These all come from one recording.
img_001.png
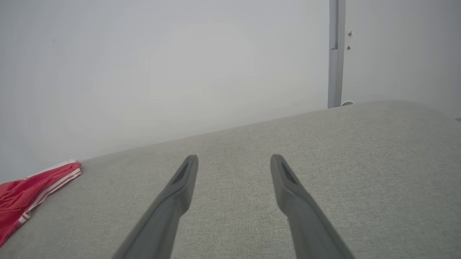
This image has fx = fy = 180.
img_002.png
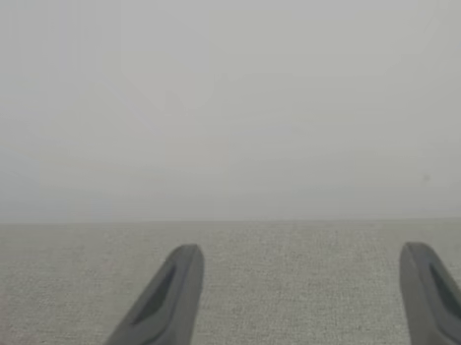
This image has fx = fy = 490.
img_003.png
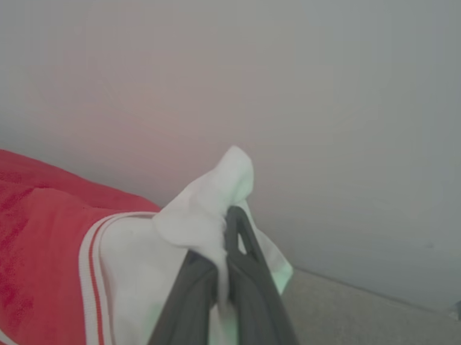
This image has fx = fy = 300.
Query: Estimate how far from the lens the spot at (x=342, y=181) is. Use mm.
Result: Roughly 338 mm
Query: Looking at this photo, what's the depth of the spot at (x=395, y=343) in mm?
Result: Roughly 261 mm
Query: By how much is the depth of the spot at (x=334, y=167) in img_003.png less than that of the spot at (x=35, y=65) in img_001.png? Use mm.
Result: 206 mm
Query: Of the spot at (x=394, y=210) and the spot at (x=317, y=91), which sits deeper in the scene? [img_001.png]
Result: The spot at (x=317, y=91)
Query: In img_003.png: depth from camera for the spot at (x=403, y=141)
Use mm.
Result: Roughly 291 mm
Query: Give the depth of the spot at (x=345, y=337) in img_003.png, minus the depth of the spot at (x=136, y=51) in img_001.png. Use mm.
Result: -252 mm
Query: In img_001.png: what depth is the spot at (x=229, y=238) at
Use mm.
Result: Roughly 211 mm
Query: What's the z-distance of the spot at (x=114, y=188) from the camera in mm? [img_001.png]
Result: Roughly 348 mm
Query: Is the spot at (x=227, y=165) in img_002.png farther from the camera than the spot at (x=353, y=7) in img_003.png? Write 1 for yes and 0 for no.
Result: 1
